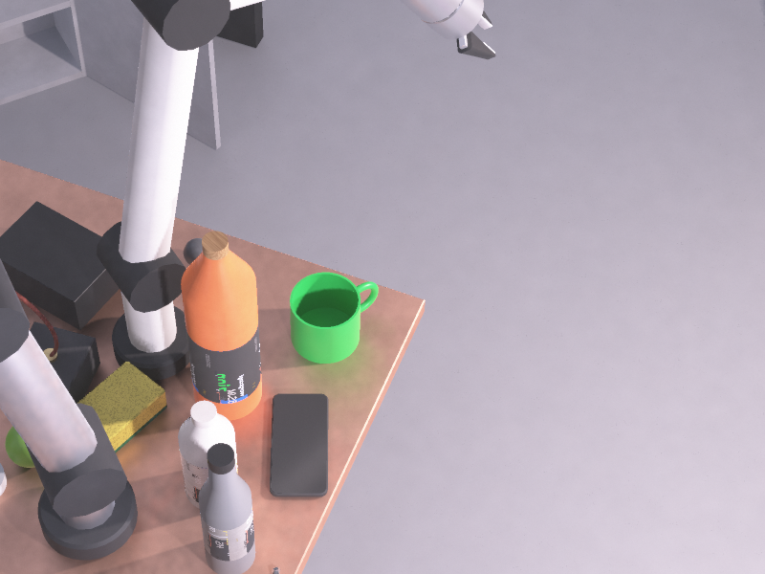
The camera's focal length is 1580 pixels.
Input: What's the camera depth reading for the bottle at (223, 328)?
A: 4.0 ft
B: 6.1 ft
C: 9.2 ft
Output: B
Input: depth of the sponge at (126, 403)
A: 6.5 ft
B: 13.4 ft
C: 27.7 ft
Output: A
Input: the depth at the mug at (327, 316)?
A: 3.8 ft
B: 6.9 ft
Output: B
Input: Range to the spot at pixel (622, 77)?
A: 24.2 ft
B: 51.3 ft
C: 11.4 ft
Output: C
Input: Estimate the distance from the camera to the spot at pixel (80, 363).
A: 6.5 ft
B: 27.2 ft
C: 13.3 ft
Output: A
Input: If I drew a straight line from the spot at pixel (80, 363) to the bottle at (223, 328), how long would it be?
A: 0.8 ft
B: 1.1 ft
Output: A
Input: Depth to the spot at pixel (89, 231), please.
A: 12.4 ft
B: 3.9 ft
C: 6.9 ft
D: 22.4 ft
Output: C
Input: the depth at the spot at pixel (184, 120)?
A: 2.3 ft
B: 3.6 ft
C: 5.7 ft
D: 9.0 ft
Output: C
